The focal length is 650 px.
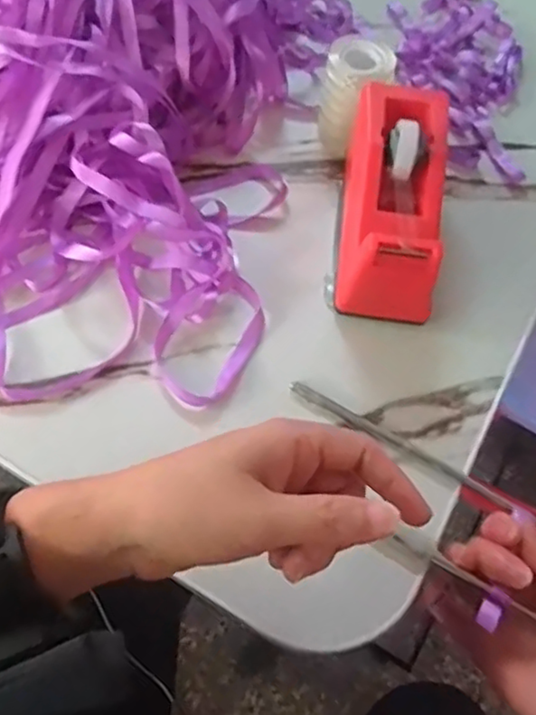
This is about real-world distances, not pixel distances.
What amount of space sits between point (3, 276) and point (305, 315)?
0.20 meters

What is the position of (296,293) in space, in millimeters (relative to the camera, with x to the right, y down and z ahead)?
(19, -43, 441)

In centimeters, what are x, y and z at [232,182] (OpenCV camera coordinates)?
(-2.6, -12.9, 47.6)

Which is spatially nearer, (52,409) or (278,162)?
(52,409)

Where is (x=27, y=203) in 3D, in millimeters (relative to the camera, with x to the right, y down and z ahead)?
(-155, -99, 413)

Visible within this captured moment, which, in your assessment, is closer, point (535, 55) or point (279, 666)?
point (535, 55)

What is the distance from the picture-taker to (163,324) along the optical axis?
40.5 cm

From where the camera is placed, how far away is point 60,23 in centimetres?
42.8

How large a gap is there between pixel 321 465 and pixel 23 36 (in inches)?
13.67

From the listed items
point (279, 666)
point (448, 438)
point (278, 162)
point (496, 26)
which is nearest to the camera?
point (448, 438)

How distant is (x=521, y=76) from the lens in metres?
0.56

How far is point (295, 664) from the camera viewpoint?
0.98 metres

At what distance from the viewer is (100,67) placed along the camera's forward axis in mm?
430

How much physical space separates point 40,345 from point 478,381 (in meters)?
0.28

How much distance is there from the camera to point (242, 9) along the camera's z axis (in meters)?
0.46

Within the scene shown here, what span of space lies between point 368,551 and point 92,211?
28.2 centimetres

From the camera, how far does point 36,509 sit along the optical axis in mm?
255

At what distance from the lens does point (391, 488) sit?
283 mm

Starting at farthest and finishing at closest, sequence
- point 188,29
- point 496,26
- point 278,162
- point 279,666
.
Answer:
point 279,666, point 496,26, point 278,162, point 188,29

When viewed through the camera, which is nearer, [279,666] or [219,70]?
[219,70]

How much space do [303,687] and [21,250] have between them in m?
0.80

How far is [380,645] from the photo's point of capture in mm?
994

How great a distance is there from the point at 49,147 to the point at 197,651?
2.618 feet
